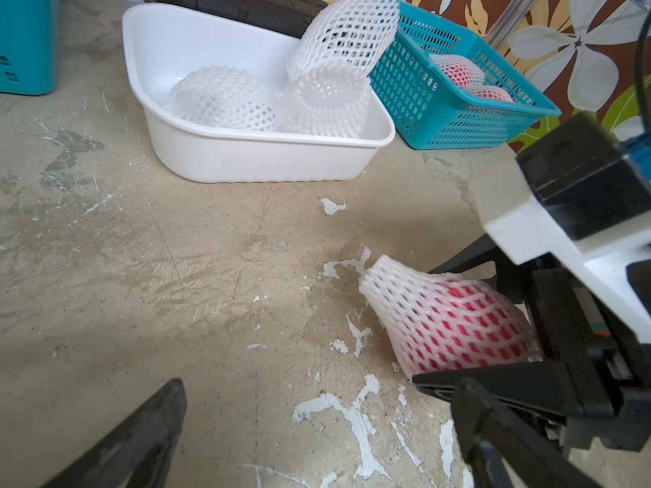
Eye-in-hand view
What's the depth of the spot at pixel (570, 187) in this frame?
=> 9.1 cm
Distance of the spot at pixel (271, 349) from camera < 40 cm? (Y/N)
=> Y
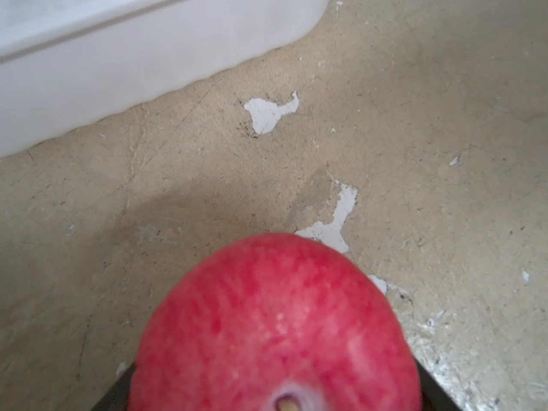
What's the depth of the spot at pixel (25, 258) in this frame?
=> 13.3 cm
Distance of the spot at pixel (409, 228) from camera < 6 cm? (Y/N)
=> N
